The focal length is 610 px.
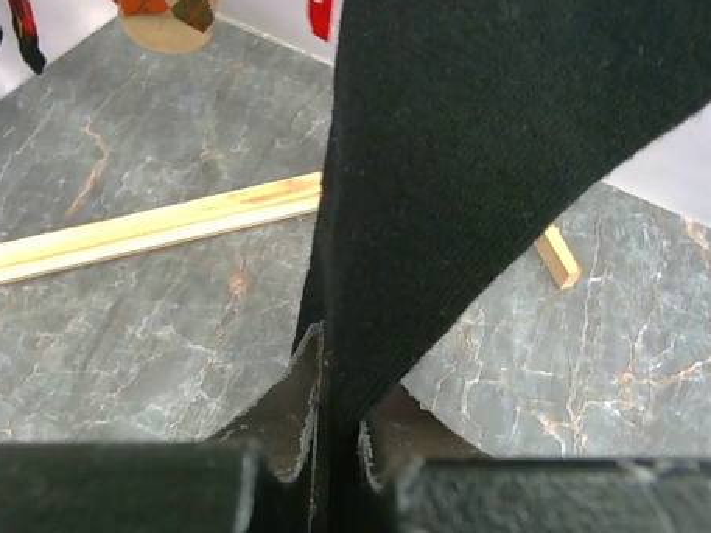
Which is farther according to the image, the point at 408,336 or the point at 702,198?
the point at 702,198

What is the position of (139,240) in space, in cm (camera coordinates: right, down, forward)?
(-17.5, -2.1, 48.9)

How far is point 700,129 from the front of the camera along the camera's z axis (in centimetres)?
52.3

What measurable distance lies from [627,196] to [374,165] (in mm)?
527

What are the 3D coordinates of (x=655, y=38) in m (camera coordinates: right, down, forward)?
(0.038, -0.029, 0.077)

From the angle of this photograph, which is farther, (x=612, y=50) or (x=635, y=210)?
(x=635, y=210)

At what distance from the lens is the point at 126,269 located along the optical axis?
0.497 meters

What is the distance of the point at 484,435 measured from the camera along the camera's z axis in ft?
1.417

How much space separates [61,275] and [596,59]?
1.624 ft

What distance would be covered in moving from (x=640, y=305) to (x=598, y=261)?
4.9 centimetres

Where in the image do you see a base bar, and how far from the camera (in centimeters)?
(75,247), 47.4 centimeters

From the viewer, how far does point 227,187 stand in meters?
0.549

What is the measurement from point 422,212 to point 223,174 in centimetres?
49.3

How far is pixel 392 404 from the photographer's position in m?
0.093

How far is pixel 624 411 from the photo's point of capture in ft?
1.460

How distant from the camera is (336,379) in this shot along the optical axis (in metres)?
0.091

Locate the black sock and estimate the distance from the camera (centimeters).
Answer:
(511,89), 8.4 centimeters

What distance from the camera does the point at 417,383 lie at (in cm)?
45.2

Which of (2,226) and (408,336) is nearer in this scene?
(408,336)
